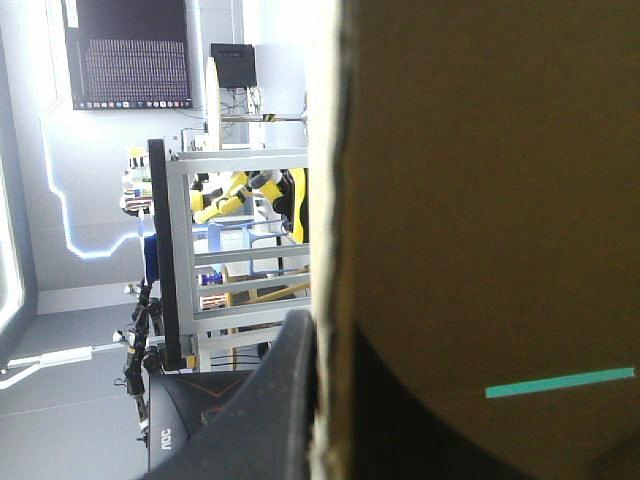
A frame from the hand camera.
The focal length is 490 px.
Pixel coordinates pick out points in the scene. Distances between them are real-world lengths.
range point (102, 241) to point (17, 247): 81 centimeters.
lens-to-point (102, 241) distance: 561 centimeters.
point (252, 401) camera depth: 8 centimeters.
nearer the camera, point (214, 183) or point (17, 247): Point (214, 183).
